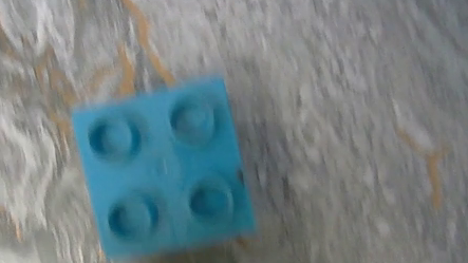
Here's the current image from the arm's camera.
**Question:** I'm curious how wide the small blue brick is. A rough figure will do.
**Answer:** Roughly 3cm.

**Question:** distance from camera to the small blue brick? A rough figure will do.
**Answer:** The depth is 8cm.

